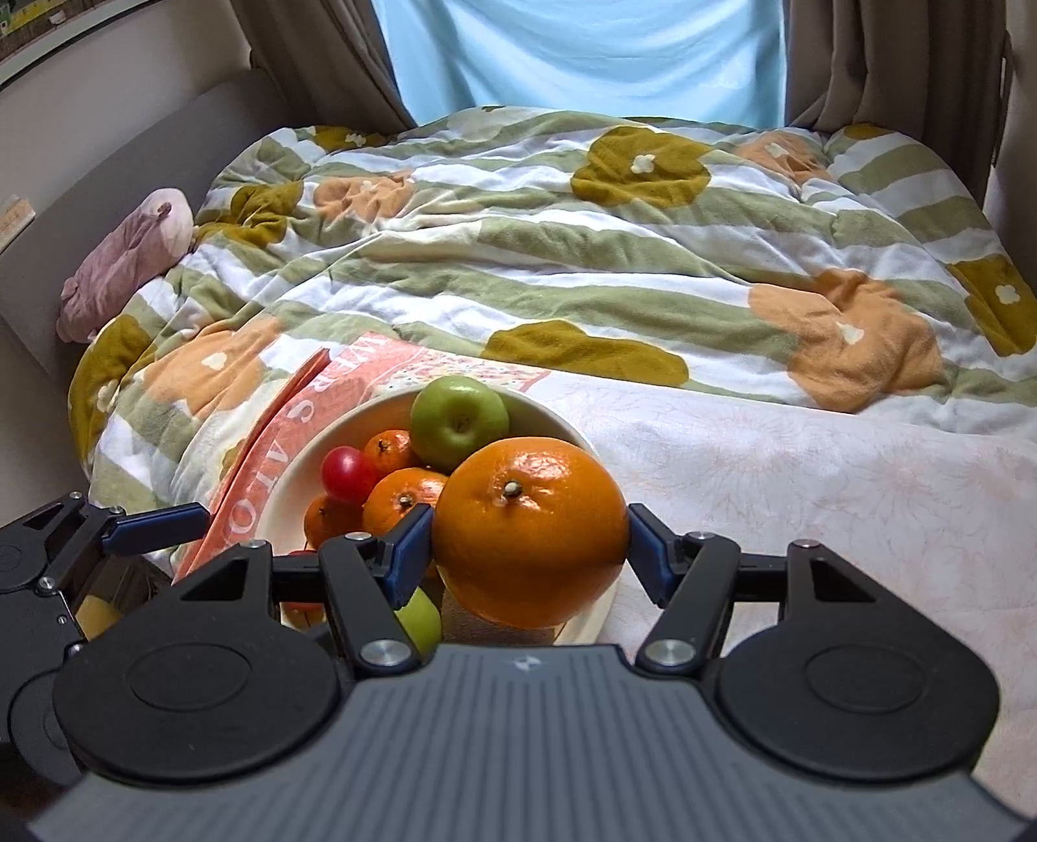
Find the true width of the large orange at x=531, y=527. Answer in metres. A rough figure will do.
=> 0.05 m
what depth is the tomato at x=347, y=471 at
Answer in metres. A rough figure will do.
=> 0.23 m
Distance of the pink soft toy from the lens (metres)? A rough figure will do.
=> 0.74 m
